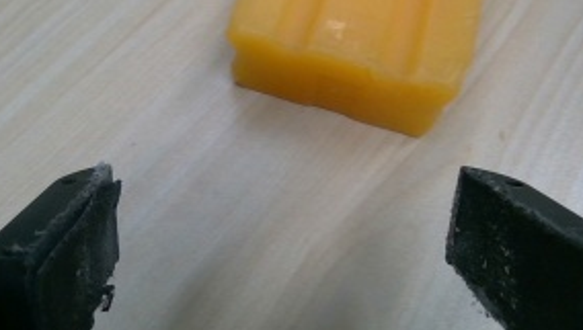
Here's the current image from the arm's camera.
If I drew a straight line from the point at 210,1 to the block near 368,5, how long would it be?
A: 35 mm B: 132 mm C: 257 mm D: 68 mm
D
Which of the point at 417,76 and the point at 378,177 is the camera farther from?
A: the point at 417,76 B: the point at 378,177
B
How far from the camera would you say the block near 368,5 is?
A: 137 mm B: 295 mm
A
depth from camera for the point at 210,1
A: 174 mm B: 305 mm C: 99 mm D: 538 mm
A
Relative to the camera, is the point at 333,224 nearer than the point at 536,109?
A: Yes B: No
A
How far is the point at 122,156 from me, looking through this camera?
A: 241 mm B: 145 mm
B
